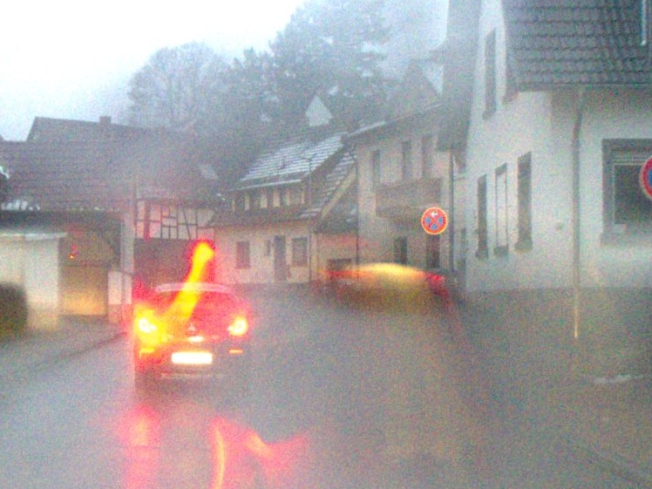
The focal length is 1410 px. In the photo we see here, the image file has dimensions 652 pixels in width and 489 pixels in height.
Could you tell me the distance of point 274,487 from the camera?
1040cm

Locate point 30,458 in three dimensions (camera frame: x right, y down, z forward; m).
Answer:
(-2.44, 1.69, 11.41)

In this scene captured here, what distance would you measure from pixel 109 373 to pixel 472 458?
7.02 metres

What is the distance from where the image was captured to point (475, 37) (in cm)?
3140

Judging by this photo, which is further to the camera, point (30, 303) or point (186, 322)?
point (30, 303)

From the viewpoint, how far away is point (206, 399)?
1851 cm

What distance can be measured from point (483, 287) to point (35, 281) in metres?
10.5

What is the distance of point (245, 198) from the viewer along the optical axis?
77.2 meters

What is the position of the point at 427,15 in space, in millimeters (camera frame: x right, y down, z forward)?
(2334, -5092, 33435)

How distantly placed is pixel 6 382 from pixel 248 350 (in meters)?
3.88

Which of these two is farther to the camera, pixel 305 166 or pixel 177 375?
pixel 305 166

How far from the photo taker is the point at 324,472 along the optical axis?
11261 millimetres

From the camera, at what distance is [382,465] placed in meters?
12.1

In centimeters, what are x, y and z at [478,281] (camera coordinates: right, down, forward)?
(336, 80, 3190)

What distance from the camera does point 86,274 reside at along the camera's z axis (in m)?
49.5

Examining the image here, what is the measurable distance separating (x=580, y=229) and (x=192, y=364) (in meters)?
8.06

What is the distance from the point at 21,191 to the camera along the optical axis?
45725mm

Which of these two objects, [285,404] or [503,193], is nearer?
[285,404]

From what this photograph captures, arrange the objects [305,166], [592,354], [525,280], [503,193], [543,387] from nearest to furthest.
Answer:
[543,387]
[592,354]
[525,280]
[503,193]
[305,166]

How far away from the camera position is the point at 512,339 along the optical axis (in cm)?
2741

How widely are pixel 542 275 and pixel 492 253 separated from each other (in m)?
5.01

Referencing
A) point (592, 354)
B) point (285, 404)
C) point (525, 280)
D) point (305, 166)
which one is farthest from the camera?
point (305, 166)

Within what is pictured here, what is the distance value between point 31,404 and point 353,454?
529cm
